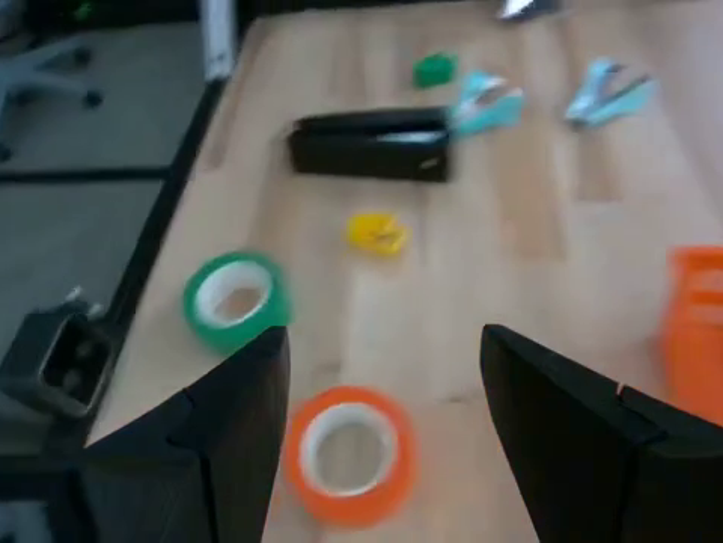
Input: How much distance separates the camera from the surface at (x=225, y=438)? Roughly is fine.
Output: I'd say 0.06 m.
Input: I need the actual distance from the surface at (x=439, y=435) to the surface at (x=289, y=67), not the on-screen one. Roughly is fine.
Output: My estimate is 0.35 m.
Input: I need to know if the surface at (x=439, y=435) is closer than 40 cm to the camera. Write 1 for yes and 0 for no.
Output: 1
